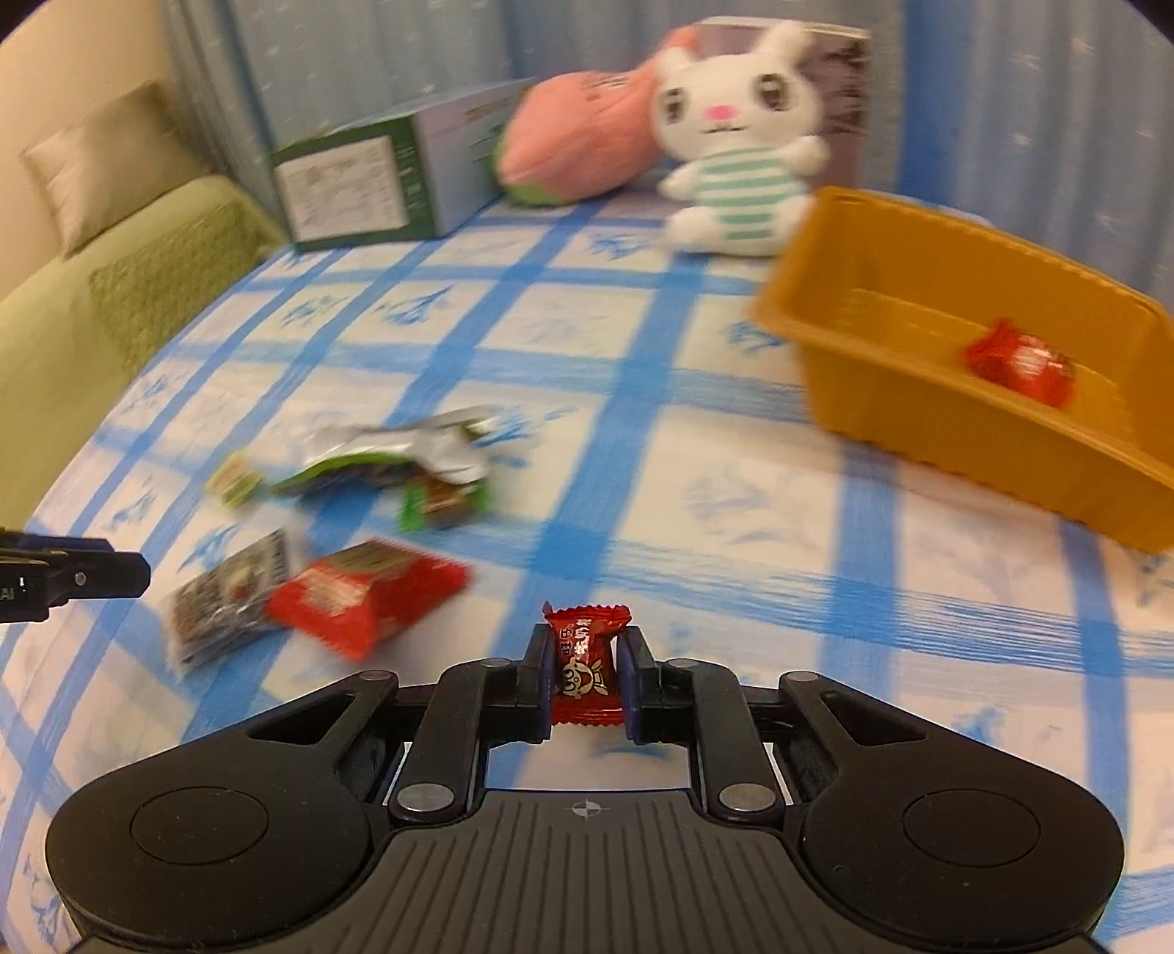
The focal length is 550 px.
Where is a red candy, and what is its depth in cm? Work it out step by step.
Location: (585, 630)
Edges: (581, 724), (587, 606)
Size in pixels = sqrt((587 - 581)**2 + (724 - 606)**2) = 118 px
Physical size ~ 2.9 cm
Depth = focal length * physical size / size in pixels = 550 * 2.9 / 118 = 13.5 cm
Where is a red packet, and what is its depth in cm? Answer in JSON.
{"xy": [360, 594], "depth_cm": 17.1}
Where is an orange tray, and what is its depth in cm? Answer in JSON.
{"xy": [882, 289], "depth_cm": 31.3}
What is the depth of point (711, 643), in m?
0.188
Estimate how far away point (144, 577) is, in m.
0.174
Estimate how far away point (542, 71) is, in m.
0.613
